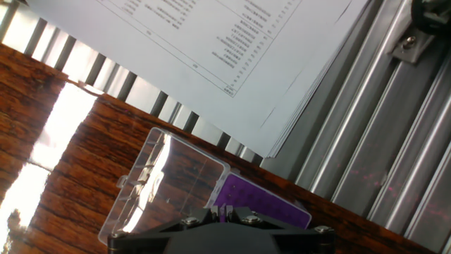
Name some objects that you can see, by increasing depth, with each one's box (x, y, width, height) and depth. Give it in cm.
white paper sheet: [28, 0, 338, 157], 33.1 cm
clear plastic box: [99, 128, 131, 116], 33.3 cm

